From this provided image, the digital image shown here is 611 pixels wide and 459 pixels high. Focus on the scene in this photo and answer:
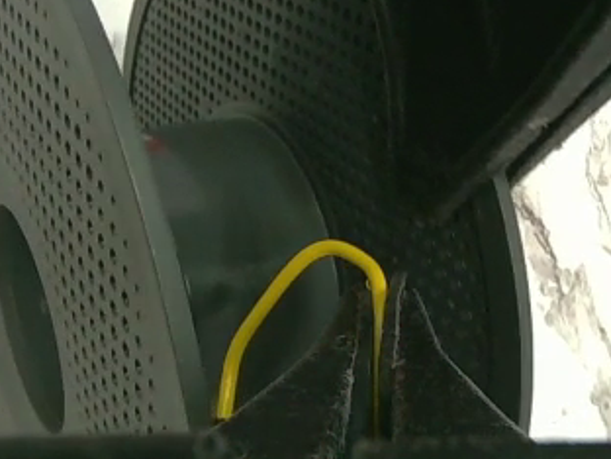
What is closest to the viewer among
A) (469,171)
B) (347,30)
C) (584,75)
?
(584,75)

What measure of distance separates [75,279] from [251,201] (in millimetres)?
39

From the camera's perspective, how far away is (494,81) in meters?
0.12

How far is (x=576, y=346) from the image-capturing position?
1.270ft

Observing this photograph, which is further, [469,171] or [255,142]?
[255,142]

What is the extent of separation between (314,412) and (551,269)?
0.33m

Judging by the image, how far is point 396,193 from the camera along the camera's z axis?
0.15 meters

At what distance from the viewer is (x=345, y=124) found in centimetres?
16.5

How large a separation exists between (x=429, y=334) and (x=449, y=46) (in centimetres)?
4.9

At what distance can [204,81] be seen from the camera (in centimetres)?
20.9

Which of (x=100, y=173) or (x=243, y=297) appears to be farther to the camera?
(x=243, y=297)

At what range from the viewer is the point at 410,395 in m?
0.09

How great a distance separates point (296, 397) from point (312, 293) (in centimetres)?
6.7

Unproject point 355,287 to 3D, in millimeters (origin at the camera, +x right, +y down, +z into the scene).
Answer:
(10, 11, 149)

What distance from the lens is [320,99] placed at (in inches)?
6.74

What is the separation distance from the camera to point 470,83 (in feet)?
0.42

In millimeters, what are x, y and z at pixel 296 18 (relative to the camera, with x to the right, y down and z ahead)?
(-2, -47, 172)
